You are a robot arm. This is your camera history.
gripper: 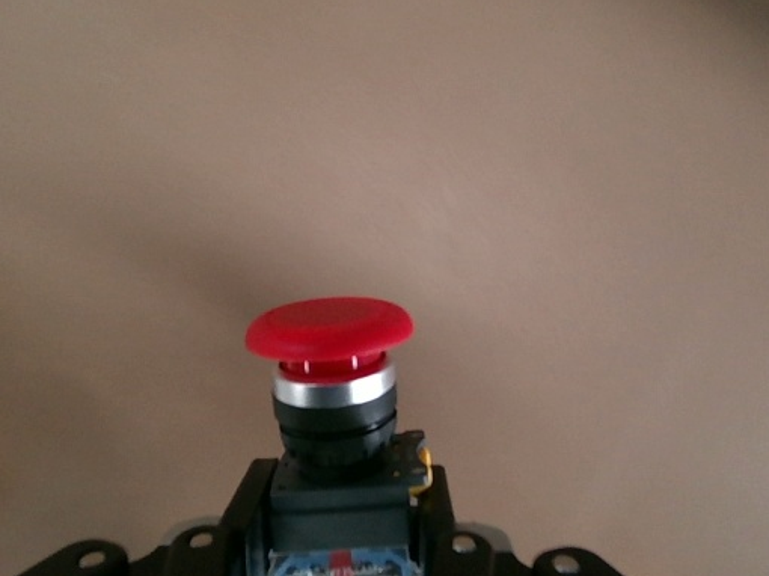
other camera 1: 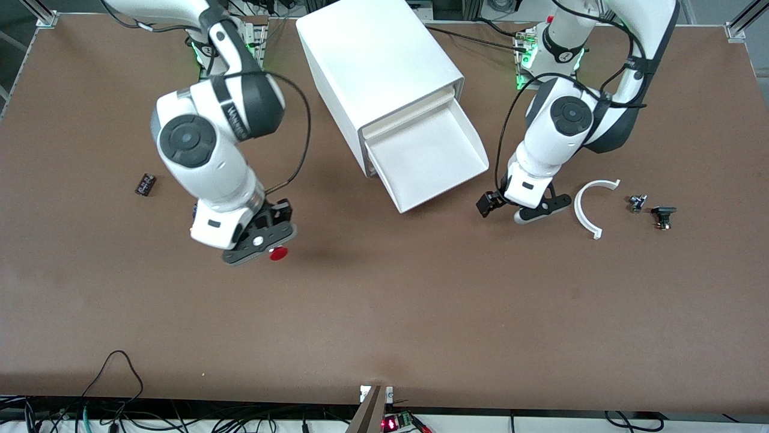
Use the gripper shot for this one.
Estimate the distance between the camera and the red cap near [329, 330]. 13.7 centimetres
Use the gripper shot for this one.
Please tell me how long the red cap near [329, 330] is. 3.9 centimetres
